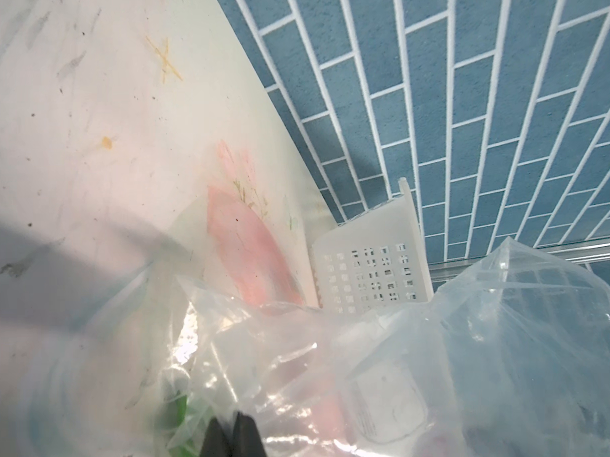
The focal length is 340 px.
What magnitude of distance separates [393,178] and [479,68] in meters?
0.184

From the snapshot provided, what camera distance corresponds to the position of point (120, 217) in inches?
4.69

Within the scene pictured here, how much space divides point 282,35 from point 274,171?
0.123 meters

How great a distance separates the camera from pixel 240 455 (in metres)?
0.073

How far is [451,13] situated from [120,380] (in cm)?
37.5

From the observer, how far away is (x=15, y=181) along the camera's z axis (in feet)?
0.269

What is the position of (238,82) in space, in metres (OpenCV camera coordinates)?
(-0.056, -0.111, 0.268)

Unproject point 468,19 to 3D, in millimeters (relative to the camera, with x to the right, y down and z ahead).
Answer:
(140, -176, 344)

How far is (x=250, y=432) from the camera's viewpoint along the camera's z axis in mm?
82

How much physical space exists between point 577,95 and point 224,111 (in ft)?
1.336

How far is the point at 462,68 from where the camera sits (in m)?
0.390

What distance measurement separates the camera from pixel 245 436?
8.0 centimetres

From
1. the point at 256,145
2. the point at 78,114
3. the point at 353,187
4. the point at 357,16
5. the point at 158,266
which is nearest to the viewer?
the point at 78,114

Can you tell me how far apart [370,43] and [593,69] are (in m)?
0.233

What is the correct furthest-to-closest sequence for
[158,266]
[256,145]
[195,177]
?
1. [256,145]
2. [195,177]
3. [158,266]

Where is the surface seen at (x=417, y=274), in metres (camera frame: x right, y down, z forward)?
(0.094, 0.039, 0.326)

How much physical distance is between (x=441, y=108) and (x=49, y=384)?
0.451 m

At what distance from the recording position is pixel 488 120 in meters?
0.462

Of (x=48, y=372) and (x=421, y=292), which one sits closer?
(x=48, y=372)

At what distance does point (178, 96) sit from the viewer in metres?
0.178

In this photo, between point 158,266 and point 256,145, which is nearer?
point 158,266

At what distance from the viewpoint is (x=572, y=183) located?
0.603 m

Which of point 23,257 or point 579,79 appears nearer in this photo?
point 23,257
